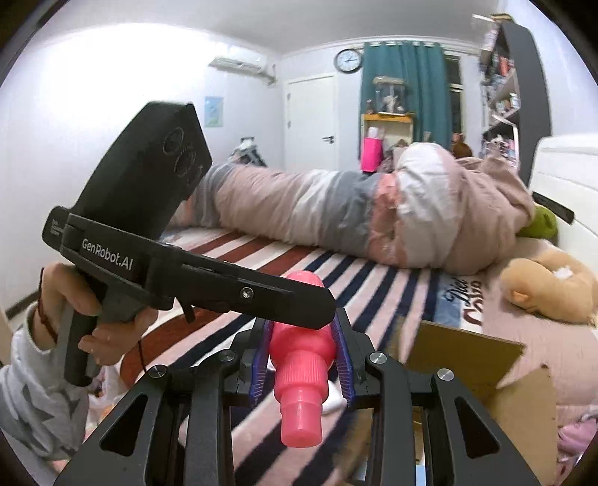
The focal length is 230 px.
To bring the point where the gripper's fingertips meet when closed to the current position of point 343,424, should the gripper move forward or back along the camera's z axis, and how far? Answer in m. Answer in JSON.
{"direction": "forward", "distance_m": 0.119}

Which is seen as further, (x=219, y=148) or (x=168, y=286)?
(x=219, y=148)

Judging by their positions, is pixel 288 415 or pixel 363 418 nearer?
pixel 288 415

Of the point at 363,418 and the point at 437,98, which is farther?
the point at 437,98

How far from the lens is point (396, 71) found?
198.6 centimetres

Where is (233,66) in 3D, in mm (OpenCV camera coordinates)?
(-839, -2396, 2105)

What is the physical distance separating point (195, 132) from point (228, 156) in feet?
9.530

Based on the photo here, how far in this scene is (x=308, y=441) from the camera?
63mm

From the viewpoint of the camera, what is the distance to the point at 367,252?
66.5cm

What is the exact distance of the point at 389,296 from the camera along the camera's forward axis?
52.5cm

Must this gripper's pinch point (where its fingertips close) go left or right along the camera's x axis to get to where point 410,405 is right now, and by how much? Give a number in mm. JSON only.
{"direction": "right", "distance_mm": 33}

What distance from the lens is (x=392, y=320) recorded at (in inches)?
17.45

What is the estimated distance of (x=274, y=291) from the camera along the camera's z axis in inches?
3.33

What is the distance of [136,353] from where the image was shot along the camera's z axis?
1.109 ft

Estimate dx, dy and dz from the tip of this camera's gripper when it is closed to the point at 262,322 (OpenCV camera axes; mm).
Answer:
(-18, -5, -27)

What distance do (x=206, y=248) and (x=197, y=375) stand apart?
0.751 metres

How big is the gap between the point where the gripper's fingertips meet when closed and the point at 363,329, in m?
0.340

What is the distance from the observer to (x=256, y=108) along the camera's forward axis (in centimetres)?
274.7

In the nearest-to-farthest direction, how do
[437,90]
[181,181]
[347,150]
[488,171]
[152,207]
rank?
1. [152,207]
2. [181,181]
3. [488,171]
4. [437,90]
5. [347,150]

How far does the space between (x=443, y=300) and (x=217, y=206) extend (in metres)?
0.819

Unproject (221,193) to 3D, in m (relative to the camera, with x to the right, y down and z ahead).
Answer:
(-0.288, -0.227, 0.801)

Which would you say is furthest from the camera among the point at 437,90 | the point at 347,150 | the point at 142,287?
the point at 347,150

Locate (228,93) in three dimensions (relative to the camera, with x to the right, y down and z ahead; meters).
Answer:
(-0.899, -2.060, 2.307)

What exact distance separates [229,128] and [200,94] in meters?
0.626

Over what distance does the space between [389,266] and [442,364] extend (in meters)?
0.483

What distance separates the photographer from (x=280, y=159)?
343.2cm

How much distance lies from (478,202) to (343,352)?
59.3 centimetres
